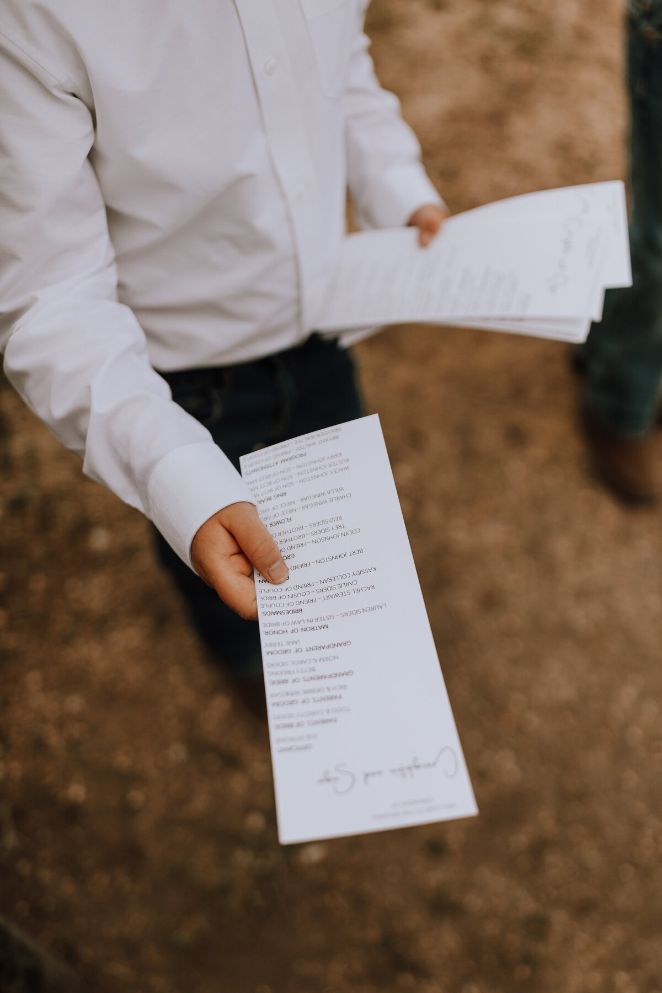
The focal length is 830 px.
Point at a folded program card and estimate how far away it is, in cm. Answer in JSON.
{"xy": [348, 647], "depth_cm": 43.0}
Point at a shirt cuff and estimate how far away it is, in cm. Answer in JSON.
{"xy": [192, 492], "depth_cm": 45.2}
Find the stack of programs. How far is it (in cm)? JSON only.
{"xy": [492, 267], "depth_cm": 62.9}
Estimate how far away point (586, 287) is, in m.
0.581
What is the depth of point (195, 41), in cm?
47.0
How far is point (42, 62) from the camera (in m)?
0.428
